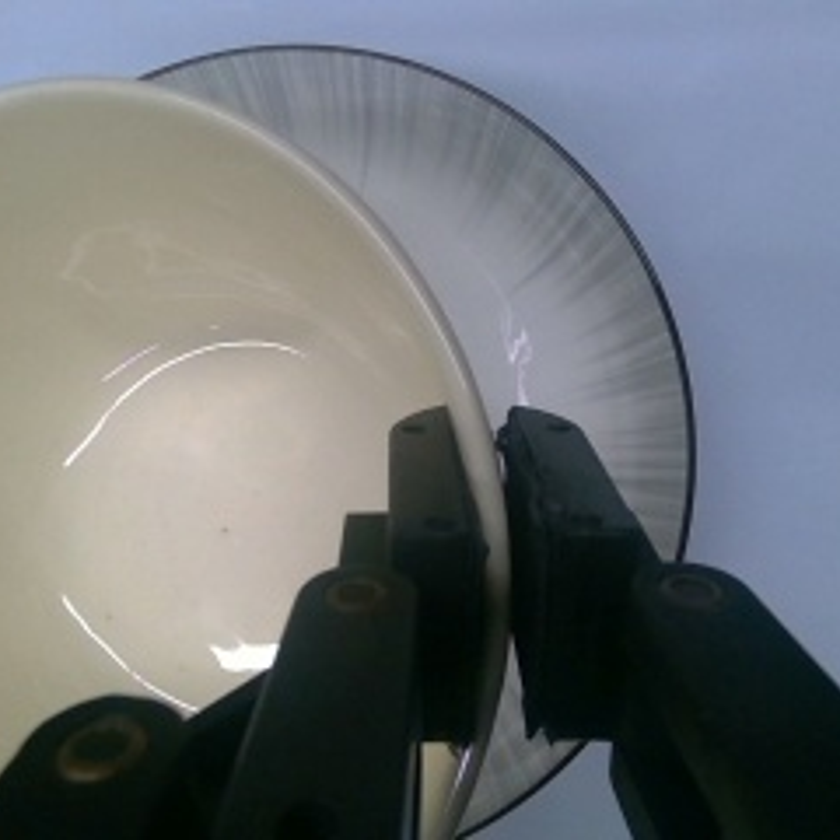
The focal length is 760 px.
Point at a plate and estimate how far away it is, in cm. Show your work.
Pixel: (495, 211)
Opposite edges: (290, 46), (692, 452)
Apparent size = √((692 - 290)² + (452 - 46)²) = 571 px
True size ≈ 12.4 cm
Distance from the camera = focal length · true size / apparent size = 760 · 12.4 / 571 = 16.5 cm
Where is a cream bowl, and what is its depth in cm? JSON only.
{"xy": [92, 341], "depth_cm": 13.7}
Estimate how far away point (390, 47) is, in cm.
20.0
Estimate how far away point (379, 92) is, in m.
0.17
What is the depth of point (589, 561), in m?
0.07
